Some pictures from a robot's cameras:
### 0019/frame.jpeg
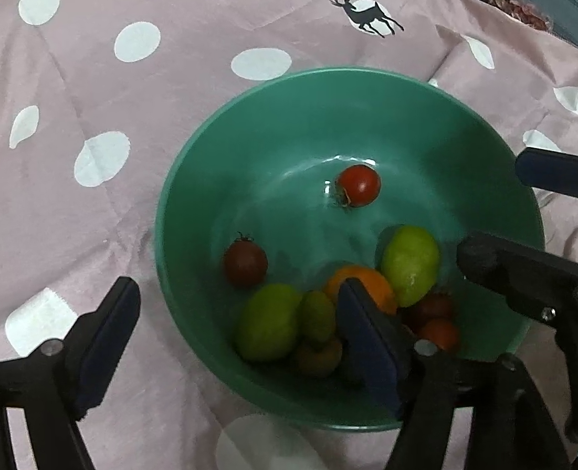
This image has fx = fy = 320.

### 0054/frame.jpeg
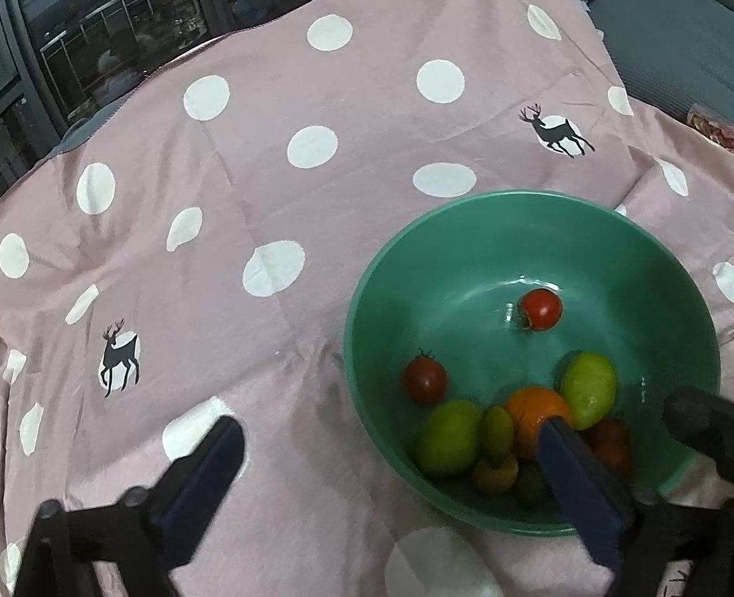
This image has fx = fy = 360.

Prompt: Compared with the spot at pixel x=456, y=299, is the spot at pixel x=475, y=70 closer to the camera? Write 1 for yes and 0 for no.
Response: 0

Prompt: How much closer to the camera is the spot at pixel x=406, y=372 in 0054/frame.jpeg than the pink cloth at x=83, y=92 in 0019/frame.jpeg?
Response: 92 mm

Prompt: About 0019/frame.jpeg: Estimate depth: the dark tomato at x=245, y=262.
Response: 196 mm

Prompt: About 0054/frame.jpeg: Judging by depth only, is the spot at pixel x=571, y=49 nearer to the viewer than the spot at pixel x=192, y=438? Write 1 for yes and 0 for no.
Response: 0

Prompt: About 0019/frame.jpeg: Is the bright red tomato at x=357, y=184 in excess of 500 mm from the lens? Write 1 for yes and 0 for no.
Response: 0

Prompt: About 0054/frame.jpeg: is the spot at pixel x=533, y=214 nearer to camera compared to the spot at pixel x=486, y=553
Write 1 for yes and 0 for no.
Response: 0

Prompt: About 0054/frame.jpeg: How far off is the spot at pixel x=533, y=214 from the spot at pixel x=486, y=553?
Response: 214 mm

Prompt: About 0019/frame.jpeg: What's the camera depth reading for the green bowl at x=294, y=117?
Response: 211 mm

